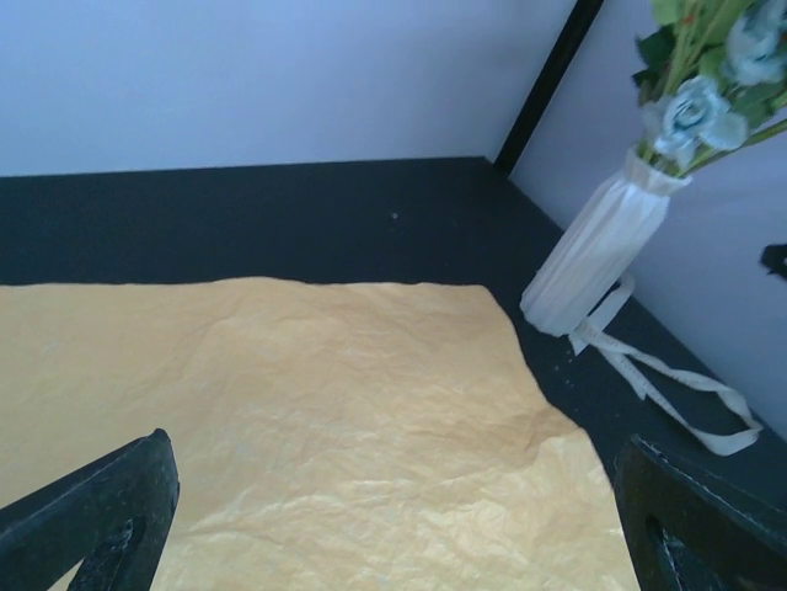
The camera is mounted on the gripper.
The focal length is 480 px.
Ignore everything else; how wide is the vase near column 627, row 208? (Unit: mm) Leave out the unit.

78

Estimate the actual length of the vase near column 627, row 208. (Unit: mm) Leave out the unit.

236

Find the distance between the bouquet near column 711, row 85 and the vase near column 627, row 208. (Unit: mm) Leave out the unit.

143

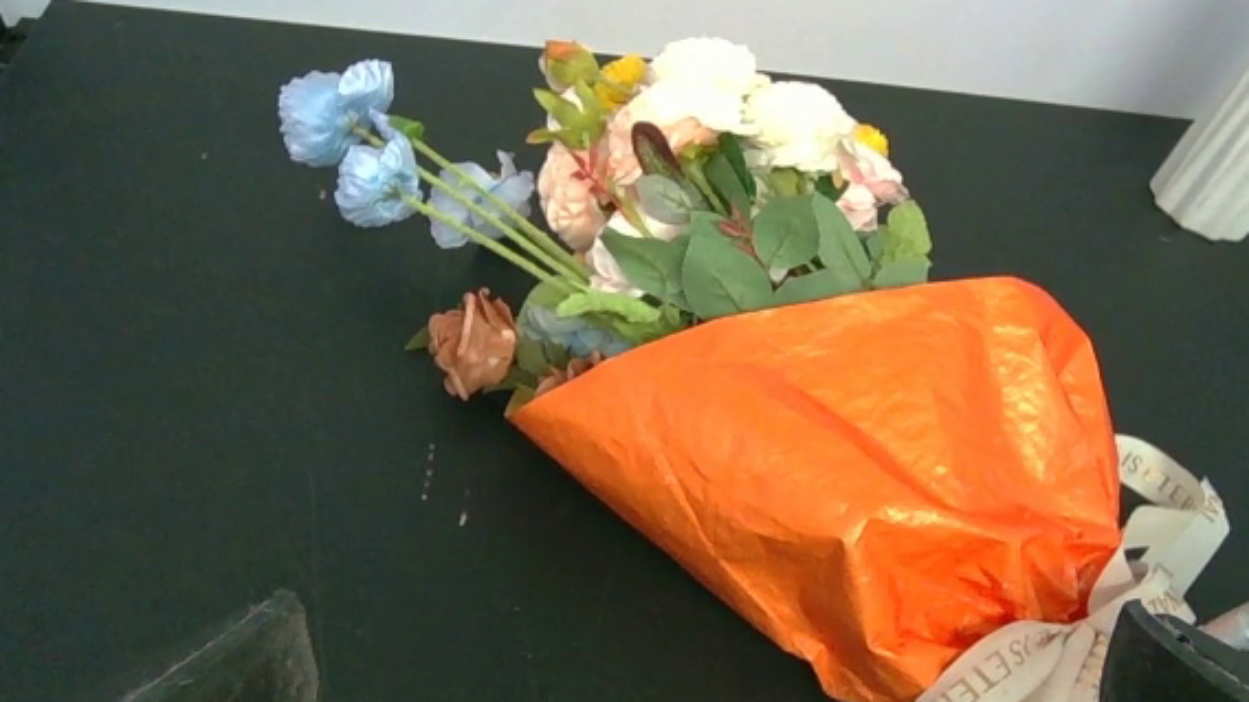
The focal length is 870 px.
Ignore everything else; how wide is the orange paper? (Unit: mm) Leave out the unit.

149

